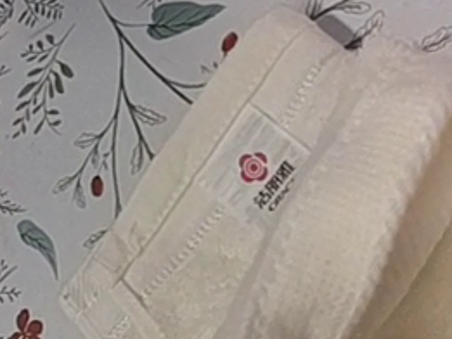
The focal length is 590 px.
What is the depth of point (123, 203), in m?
0.208
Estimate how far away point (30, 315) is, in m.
0.212
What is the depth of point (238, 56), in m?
0.184
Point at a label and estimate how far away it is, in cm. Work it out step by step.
Location: (248, 172)
Edges: (229, 206), (281, 128)
Size in pixels = sqrt((281 - 229)^2 + (206 - 128)^2) = 94 px
Real size: about 2.8 cm
Distance from the camera = focal length * real size / size in pixels = 590 * 2.8 / 94 = 17.6 cm
